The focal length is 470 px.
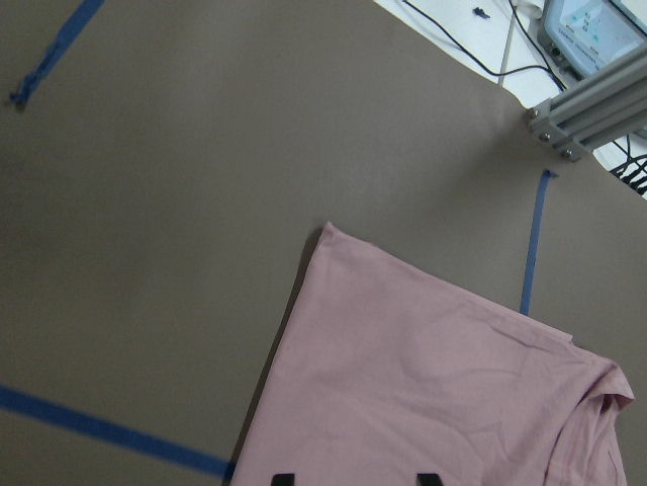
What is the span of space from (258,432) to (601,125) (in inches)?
15.52

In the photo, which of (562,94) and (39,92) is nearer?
(39,92)

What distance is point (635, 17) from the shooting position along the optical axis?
814mm

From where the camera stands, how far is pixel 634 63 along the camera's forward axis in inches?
14.81

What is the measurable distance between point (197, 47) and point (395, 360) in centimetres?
26.1

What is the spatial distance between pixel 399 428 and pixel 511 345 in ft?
0.42

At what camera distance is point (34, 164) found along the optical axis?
264mm

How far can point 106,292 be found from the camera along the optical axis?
0.861 ft

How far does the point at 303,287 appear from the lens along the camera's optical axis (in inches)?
12.45

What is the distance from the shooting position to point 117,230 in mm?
274

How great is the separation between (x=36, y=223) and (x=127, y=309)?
67 mm

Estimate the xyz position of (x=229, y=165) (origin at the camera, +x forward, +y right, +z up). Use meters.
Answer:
(0.317, -0.063, 0.054)

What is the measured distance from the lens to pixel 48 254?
0.25 meters

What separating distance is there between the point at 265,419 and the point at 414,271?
15.7 cm

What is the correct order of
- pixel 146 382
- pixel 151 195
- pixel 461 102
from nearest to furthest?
pixel 146 382, pixel 151 195, pixel 461 102

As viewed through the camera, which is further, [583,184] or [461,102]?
[583,184]

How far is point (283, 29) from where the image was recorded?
36.9cm

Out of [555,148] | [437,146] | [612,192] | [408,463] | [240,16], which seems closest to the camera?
[408,463]

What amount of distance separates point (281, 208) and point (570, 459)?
0.31 metres

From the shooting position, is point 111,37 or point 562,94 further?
point 562,94

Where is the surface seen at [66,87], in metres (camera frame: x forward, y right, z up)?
(0.283, -0.155, 0.095)

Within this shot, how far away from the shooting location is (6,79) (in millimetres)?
269

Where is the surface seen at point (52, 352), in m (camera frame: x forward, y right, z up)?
(0.243, -0.141, -0.055)
